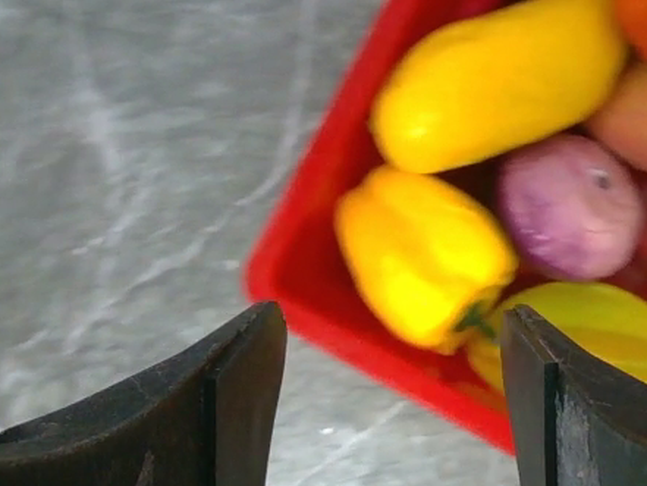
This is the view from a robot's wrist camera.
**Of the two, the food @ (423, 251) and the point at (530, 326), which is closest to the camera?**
Closer: the point at (530, 326)

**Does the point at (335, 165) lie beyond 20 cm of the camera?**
Yes.

